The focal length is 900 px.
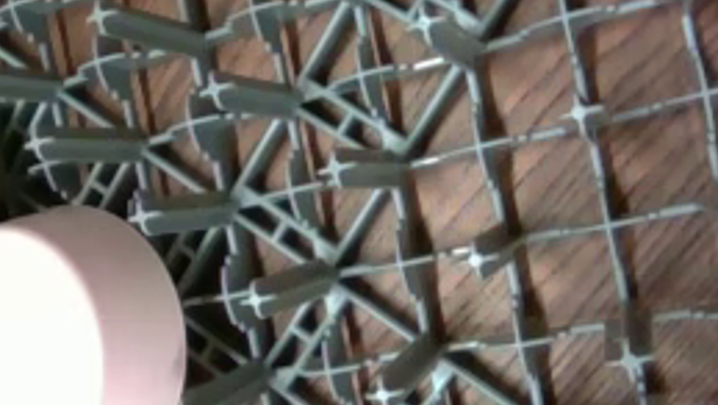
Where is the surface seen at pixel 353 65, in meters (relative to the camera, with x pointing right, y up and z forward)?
(-0.004, 0.055, 0.376)

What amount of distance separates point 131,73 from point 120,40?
0.102 feet

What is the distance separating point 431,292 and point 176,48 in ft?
0.48

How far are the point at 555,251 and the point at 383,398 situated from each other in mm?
87

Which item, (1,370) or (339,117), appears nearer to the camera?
(1,370)

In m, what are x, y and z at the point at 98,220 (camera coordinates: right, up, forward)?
(-0.104, -0.007, 0.350)

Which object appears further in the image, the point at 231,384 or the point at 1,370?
the point at 231,384

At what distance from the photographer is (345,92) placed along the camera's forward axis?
377 mm

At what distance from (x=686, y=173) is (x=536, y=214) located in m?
0.05

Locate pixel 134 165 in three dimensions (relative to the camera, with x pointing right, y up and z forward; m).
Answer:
(-0.102, 0.017, 0.400)

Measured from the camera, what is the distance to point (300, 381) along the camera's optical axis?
1.269ft

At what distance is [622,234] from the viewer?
0.36 metres

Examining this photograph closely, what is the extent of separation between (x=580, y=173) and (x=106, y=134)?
19.7 centimetres

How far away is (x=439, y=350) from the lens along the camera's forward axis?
370mm

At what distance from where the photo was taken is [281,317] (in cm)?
38.9

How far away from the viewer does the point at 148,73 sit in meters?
0.40

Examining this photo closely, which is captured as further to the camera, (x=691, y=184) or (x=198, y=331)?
(x=198, y=331)

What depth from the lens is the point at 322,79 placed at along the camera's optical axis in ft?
1.25

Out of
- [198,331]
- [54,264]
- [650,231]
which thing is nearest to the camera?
[54,264]

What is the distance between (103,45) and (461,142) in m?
0.16

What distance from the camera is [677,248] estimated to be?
1.160 ft

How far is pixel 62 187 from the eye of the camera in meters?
0.40

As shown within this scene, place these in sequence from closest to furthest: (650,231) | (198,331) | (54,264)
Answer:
(54,264), (650,231), (198,331)
